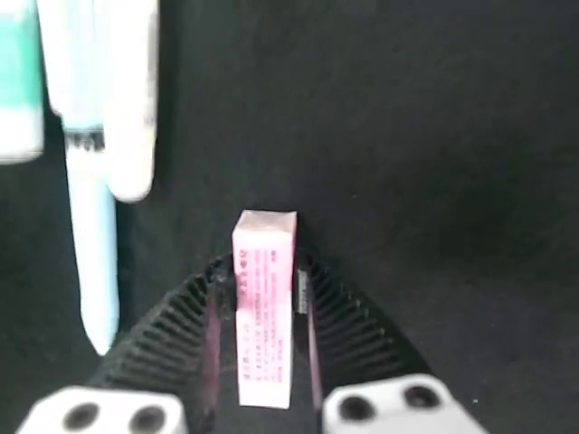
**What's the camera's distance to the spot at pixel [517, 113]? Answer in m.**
0.109 m

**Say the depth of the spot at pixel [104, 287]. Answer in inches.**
5.4 in

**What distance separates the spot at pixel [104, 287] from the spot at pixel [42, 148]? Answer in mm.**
48 mm

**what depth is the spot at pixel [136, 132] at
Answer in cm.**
11.4 cm

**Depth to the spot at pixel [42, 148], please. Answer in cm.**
12.3 cm

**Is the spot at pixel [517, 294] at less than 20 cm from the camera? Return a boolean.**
true

